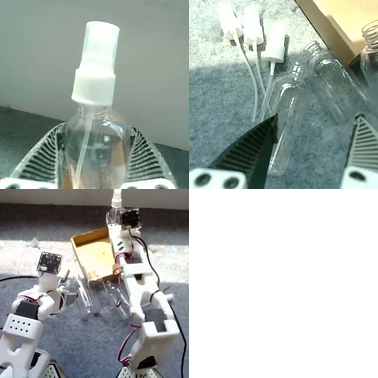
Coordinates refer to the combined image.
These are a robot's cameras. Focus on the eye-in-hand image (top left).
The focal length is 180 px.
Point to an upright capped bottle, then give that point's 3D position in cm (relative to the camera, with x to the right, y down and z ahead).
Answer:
[95,154], at (0.1, 3.6, 10.8)

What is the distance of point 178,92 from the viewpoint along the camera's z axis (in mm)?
277

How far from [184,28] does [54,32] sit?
18.8 cm

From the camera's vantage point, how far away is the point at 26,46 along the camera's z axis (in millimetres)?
301

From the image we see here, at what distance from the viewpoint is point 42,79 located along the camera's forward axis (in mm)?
325

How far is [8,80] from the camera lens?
343 millimetres

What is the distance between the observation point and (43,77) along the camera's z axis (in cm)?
32.2

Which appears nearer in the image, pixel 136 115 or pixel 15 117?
pixel 136 115

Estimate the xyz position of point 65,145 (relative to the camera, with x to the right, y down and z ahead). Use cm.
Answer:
(-1.8, 3.2, 11.1)

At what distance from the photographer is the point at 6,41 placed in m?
0.305

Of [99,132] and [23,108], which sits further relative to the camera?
[23,108]

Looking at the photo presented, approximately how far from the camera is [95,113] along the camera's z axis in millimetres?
105

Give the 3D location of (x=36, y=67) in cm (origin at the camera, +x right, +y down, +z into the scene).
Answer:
(-10.2, -4.6, 31.6)

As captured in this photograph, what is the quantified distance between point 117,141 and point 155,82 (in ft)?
0.639

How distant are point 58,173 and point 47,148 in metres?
0.016

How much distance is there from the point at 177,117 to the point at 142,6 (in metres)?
0.187

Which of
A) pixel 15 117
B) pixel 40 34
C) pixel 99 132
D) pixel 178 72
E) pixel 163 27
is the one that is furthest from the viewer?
pixel 15 117

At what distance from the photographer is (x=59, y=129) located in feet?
0.377
